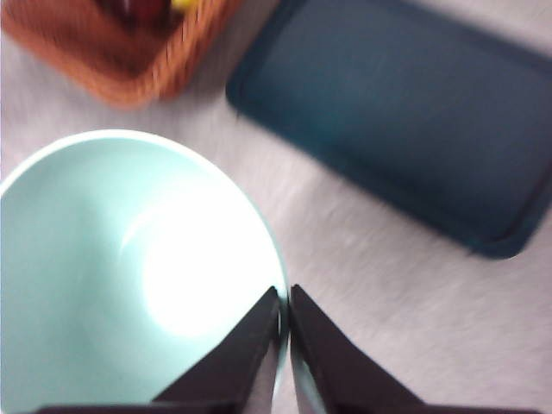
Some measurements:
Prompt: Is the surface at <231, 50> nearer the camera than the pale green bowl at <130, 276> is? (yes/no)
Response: No

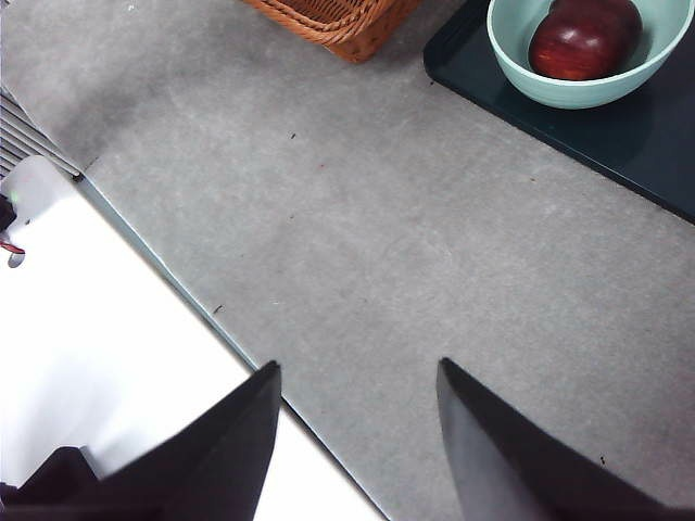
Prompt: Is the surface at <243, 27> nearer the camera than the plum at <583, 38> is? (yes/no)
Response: No

